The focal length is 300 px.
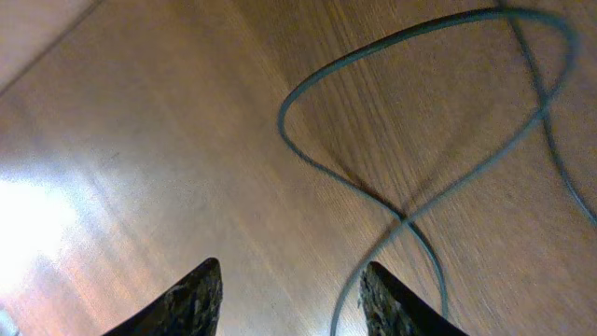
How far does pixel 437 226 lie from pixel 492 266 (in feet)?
0.17

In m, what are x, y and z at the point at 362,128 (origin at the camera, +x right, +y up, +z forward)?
(0.048, 0.031, 0.230)

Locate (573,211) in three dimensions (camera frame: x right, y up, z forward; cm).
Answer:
(19.8, -3.1, 21.7)

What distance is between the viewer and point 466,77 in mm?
213

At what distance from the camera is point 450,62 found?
0.21 m

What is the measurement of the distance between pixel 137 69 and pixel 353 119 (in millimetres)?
182

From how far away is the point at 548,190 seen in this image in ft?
0.71

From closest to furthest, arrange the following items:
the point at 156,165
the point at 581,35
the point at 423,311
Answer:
1. the point at 423,311
2. the point at 581,35
3. the point at 156,165

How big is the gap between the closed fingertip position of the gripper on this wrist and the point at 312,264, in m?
0.17

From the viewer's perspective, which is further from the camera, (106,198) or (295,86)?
(106,198)

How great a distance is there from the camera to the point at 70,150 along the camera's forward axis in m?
0.27

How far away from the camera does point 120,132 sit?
0.26m

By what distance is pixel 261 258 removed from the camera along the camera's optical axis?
0.26 metres

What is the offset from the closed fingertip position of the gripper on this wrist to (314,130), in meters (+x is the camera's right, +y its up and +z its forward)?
(0.013, 0.063, 0.140)

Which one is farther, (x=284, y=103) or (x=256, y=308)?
(x=256, y=308)

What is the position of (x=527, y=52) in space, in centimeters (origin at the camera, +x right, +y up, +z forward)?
(15.6, 7.9, 20.5)

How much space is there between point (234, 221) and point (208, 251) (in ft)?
0.13

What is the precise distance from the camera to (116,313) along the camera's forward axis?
29.5 centimetres

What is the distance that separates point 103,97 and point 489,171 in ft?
1.04

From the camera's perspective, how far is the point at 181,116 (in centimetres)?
25.1

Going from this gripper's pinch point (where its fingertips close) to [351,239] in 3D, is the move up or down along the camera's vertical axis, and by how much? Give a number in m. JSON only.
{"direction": "down", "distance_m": 0.024}

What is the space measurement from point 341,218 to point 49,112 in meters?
0.28

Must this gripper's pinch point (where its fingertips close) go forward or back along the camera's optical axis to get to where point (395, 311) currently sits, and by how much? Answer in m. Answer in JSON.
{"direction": "back", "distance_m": 0.026}

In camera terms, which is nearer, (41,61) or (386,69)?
(386,69)

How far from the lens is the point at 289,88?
0.23 metres

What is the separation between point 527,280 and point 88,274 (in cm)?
38.6

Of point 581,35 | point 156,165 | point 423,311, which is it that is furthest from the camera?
point 156,165
